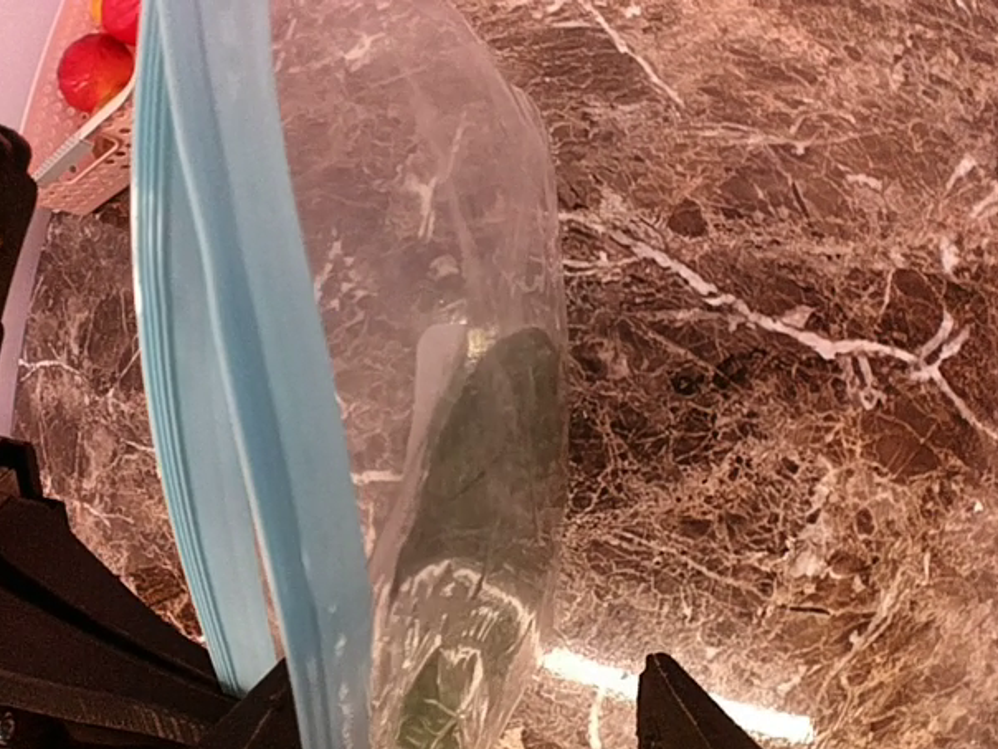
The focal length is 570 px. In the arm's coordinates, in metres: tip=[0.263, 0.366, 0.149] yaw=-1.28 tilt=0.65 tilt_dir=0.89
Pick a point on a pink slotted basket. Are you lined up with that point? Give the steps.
Pink slotted basket: pixel (83, 149)
Spot straight below the gripper: (615, 550)
Error right in the image ≈ -0.318 m
Error up in the image ≈ 0.235 m
Image right, in the arm's axes = (cos(yaw), sin(yaw)) = (cos(-1.28), sin(-1.28)) = (0.287, -0.958)
Image up, in the arm's axes = (-sin(yaw), cos(yaw)) = (0.958, 0.287)
Move = error right · image right + error up · image up = -0.318 · (0.287, -0.958) + 0.235 · (0.958, 0.287) = (0.134, 0.372) m
Goal = tip + move = (0.263, 0.366) + (0.134, 0.372) = (0.397, 0.738) m
Distance to move = √(0.134² + 0.372²) = 0.395 m
Lined up (within 0.02 m)? 0.395 ≥ 0.02, so no
